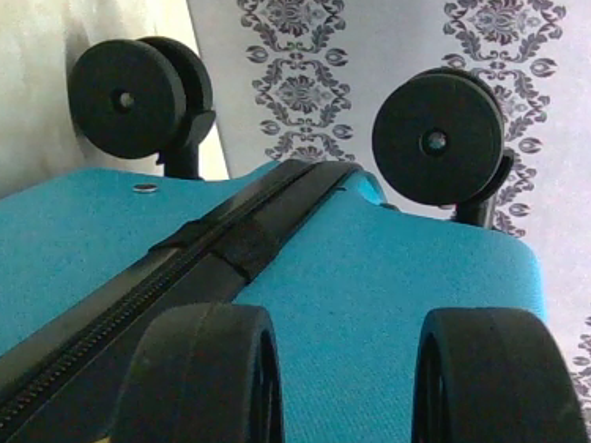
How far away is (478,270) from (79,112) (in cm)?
21.0

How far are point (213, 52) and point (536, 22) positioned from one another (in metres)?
0.213

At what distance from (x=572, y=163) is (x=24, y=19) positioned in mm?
340

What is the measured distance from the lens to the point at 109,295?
7.00 inches

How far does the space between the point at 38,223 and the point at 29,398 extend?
0.380 ft

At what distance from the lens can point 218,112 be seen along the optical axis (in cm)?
47.1

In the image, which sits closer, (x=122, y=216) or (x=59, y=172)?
(x=122, y=216)

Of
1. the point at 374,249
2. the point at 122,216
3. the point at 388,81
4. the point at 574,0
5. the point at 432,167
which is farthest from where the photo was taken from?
the point at 388,81

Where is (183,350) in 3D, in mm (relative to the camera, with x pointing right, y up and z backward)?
(-12, -15, -71)

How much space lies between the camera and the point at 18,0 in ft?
0.906

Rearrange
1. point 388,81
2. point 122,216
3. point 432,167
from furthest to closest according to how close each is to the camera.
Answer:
point 388,81 > point 432,167 > point 122,216

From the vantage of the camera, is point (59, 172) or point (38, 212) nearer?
point (38, 212)

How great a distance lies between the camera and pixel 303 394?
149mm

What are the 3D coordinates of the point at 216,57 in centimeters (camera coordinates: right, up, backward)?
(-5.4, 11.3, -43.9)

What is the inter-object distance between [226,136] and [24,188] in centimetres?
21.2

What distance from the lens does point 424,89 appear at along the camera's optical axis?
277 millimetres

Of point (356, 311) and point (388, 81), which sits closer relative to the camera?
point (356, 311)

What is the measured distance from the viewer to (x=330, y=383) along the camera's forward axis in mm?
152

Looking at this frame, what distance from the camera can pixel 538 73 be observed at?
1.243 ft

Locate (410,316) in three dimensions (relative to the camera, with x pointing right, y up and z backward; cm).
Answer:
(3.4, -2.8, -18.0)

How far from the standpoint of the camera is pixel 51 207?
0.253 meters

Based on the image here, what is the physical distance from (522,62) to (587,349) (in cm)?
29.7

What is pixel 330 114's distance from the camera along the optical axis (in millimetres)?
445
